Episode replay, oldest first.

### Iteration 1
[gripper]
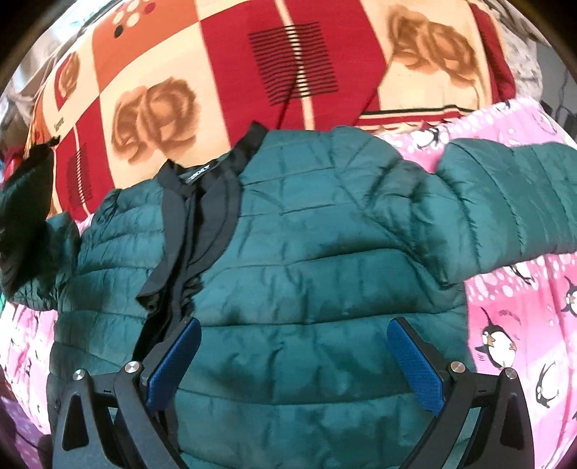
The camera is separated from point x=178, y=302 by 14.9 cm.
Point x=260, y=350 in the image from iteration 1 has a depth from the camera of 12.7 cm.

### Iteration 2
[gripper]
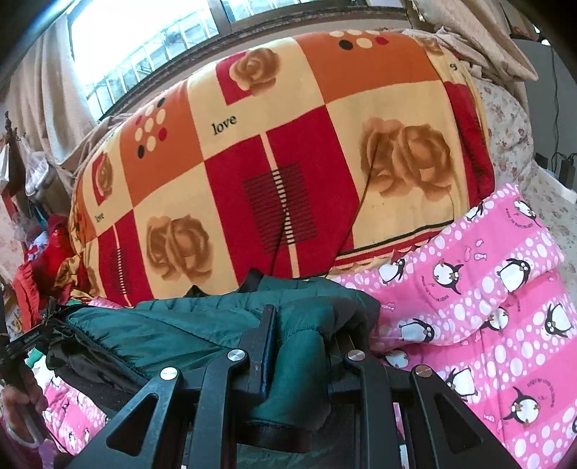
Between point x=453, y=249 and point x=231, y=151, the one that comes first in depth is point x=453, y=249.
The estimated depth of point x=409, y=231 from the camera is 34.3 cm.
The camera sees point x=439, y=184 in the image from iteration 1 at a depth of 13.6 cm.
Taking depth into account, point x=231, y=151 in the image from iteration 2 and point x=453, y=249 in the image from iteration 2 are 42.2 cm apart.
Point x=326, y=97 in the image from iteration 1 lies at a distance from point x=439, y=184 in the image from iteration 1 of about 21.4 cm.
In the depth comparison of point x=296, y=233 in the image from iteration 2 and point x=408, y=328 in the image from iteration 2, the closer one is point x=408, y=328 in the image from iteration 2.
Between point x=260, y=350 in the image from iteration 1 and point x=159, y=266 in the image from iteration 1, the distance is 12.5 cm.
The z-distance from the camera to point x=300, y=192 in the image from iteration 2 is 37.7 cm.
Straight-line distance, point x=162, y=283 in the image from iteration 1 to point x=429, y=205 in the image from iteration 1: 21.4 cm.
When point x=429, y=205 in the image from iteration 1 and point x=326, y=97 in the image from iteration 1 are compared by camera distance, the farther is point x=326, y=97 in the image from iteration 1.
